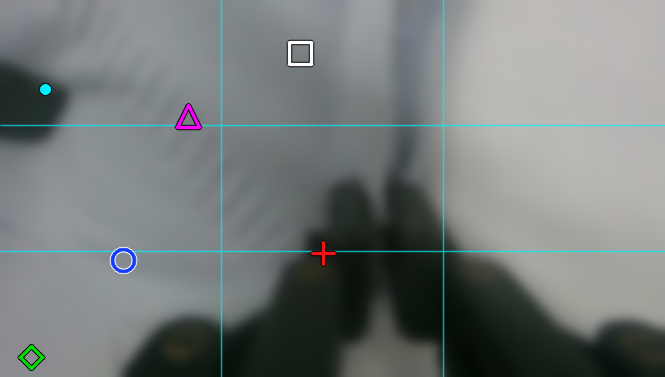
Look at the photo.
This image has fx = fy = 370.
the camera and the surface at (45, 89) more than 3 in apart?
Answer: Yep.
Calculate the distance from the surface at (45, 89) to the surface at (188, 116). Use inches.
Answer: 2.0
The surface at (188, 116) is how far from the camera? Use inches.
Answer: 4.8
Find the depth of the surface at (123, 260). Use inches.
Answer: 5.2
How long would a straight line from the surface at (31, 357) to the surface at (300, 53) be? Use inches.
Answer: 5.5
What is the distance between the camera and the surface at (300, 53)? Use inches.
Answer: 4.9
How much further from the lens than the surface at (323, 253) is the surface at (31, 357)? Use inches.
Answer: 1.7
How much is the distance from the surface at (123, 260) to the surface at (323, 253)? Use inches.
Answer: 3.4
